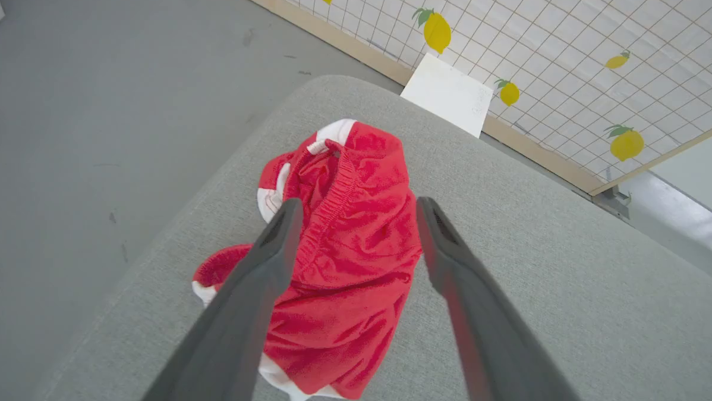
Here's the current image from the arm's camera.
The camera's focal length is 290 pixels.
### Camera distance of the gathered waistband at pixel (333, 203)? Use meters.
0.229

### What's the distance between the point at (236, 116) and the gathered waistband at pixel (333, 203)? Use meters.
0.628

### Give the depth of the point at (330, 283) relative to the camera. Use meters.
0.213

